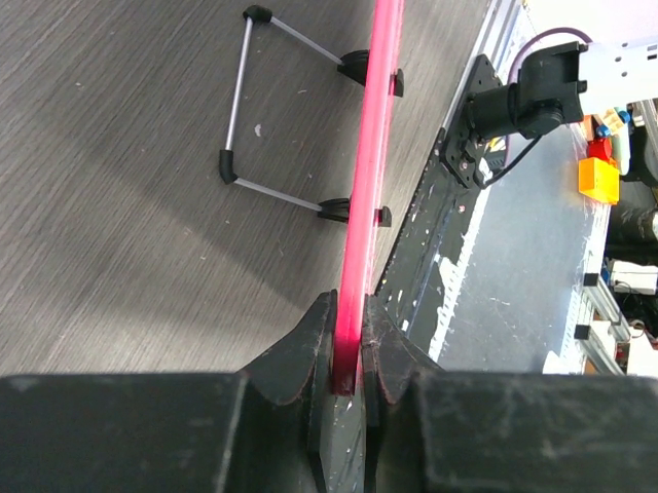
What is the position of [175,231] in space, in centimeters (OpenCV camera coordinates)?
(-10.9, -1.1, 32.3)

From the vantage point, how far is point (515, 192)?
0.676 m

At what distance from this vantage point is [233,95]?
0.359 meters

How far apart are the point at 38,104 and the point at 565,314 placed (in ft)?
2.683

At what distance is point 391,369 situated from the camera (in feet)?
0.268

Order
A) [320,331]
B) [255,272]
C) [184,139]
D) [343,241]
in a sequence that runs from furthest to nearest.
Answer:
[343,241], [255,272], [184,139], [320,331]

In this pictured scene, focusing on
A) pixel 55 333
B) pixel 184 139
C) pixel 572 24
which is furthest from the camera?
pixel 572 24

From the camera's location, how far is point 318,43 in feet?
1.382

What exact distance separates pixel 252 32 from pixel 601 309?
87.3 centimetres

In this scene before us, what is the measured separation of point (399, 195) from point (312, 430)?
424mm

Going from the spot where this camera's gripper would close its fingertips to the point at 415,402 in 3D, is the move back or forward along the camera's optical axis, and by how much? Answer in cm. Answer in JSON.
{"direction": "back", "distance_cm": 10.8}

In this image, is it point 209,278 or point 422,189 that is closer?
point 209,278

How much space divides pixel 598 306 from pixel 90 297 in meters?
0.929

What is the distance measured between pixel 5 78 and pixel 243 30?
0.176 m

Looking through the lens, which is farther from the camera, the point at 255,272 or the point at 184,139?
the point at 255,272

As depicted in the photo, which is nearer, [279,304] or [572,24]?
[279,304]

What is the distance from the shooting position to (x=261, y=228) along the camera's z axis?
370mm

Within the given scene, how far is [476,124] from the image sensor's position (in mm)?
570

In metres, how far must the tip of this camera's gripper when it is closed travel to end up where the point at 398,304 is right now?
0.340

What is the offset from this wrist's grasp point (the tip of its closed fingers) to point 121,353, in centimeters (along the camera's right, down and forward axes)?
(-14.0, 5.1, 14.6)

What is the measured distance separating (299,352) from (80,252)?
241mm

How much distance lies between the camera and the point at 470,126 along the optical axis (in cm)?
57.5

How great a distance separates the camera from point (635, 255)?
312.7cm

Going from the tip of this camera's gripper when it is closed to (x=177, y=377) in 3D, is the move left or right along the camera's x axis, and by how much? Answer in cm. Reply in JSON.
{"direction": "left", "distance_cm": 1.7}

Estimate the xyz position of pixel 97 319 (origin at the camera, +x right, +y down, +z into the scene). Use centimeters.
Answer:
(-14.6, 4.6, 28.6)

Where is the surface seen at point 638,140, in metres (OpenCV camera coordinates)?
(1.032, -0.354, 1.416)

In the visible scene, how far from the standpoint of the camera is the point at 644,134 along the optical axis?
54.30 inches
